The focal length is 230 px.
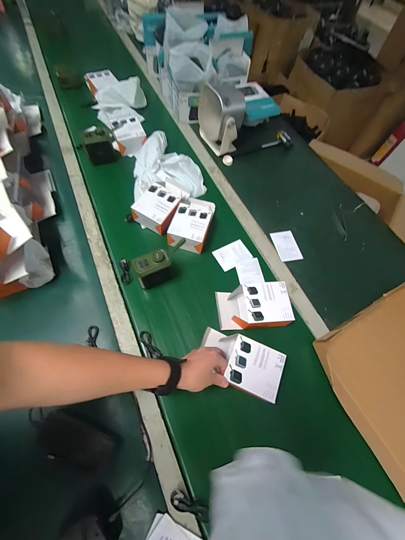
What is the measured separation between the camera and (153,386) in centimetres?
36.6

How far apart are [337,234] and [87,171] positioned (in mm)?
830

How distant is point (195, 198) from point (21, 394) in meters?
0.628

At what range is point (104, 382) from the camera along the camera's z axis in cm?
31.8

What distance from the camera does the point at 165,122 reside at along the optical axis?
900 mm

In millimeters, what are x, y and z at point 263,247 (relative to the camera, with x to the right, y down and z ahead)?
(179, -66, 666)

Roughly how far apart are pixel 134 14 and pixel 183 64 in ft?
2.223

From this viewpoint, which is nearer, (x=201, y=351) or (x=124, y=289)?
(x=201, y=351)

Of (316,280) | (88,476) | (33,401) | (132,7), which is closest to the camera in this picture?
(33,401)

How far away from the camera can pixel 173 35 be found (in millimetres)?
750

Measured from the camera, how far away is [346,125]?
1.792m

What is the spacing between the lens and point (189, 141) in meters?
0.887

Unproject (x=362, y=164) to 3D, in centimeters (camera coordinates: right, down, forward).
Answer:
(86.9, -57.0, 122.9)

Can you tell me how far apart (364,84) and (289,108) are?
0.505 meters

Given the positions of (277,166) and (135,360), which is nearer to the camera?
(135,360)

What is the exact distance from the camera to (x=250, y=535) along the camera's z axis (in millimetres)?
137

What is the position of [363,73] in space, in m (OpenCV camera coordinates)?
(1.085, -1.331, 1.526)

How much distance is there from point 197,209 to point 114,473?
0.607 metres

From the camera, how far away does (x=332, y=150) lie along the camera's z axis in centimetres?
124.5

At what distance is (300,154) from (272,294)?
22.87 inches

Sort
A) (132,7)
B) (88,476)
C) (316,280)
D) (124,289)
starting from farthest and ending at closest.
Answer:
(132,7), (316,280), (124,289), (88,476)

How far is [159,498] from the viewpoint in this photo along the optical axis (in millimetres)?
413

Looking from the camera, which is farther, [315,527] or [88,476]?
[88,476]
